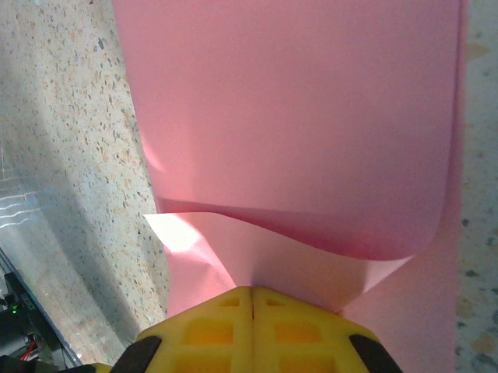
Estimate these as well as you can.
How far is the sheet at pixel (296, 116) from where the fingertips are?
about 2.2 inches

